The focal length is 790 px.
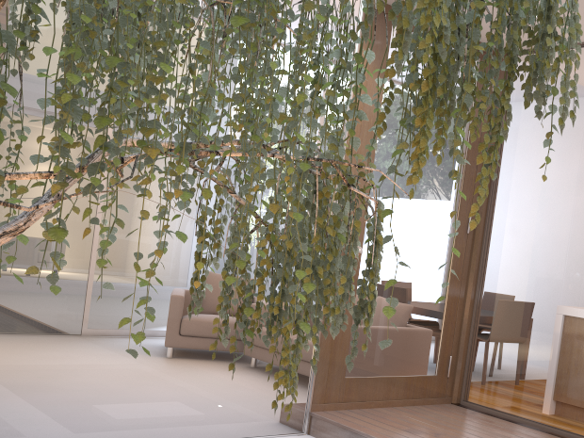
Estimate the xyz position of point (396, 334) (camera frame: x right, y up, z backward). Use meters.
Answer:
(0.62, -0.73, -5.17)

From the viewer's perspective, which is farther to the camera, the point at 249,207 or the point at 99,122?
the point at 249,207

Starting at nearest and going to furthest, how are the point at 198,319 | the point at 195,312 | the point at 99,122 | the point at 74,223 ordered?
the point at 99,122
the point at 195,312
the point at 74,223
the point at 198,319

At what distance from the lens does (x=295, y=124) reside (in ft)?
4.51

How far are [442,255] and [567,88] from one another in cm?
355

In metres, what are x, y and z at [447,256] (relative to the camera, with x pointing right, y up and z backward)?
(0.98, -0.24, -5.34)

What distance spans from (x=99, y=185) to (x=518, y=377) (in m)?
4.11

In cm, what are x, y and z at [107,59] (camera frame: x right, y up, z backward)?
(-25, 22, -132)

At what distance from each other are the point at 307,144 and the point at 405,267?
3.69 m

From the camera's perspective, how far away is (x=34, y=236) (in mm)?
4193

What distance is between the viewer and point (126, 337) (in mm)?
4391

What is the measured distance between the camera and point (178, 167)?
4.86ft

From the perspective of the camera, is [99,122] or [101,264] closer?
[99,122]

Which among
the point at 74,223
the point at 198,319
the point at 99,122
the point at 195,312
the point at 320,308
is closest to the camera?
the point at 99,122

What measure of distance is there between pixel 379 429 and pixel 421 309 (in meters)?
1.01

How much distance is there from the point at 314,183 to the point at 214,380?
260 centimetres

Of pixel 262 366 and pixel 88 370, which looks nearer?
pixel 88 370

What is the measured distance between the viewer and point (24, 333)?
4189 millimetres

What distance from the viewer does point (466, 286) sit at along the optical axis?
5.41 meters

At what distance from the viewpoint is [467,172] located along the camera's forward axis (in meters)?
5.37

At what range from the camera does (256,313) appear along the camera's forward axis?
2341mm

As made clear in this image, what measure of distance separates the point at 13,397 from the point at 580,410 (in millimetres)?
2856

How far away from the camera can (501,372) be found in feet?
16.7
